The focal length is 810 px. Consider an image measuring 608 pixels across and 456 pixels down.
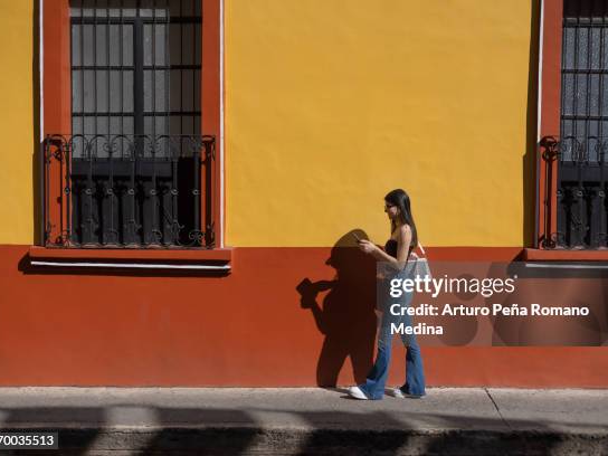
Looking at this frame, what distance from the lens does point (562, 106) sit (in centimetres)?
642

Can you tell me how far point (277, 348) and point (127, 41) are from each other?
273 cm

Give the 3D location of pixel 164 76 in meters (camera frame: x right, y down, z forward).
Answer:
(-1.12, -1.22, 6.56)

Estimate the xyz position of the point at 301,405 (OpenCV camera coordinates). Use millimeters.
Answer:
(-20, 1264, 5806)

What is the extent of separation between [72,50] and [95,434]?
3096 millimetres

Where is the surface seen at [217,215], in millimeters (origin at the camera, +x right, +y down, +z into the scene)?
(-657, -98, 6185)

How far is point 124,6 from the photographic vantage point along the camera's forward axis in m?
6.56

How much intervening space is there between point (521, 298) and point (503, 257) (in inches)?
13.8

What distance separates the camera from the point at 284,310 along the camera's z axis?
246 inches

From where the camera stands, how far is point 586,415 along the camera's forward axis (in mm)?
5525

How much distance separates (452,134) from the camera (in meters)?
6.15

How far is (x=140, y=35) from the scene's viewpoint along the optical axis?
6.53 metres

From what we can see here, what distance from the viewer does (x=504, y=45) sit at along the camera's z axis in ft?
20.0

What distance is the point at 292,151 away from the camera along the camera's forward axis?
619 centimetres

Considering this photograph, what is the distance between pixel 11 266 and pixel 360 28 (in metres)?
3.24

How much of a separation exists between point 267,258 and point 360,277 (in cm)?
73

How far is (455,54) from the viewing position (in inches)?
241

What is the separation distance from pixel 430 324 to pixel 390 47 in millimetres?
2143
